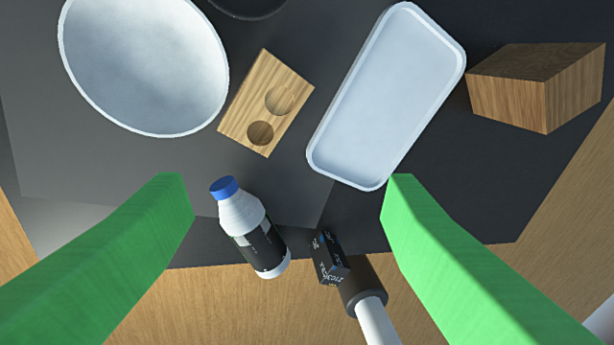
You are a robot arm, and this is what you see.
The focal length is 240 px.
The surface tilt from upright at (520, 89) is 0 degrees.
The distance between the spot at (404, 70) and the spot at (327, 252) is 25.3 cm.
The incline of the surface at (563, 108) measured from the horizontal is 0 degrees.
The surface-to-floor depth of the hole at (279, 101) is 0.3 cm.
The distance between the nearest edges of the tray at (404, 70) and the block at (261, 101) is 3.9 cm.
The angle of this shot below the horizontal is 60 degrees.
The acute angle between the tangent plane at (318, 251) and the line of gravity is 0 degrees.
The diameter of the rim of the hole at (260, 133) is 2.7 cm.
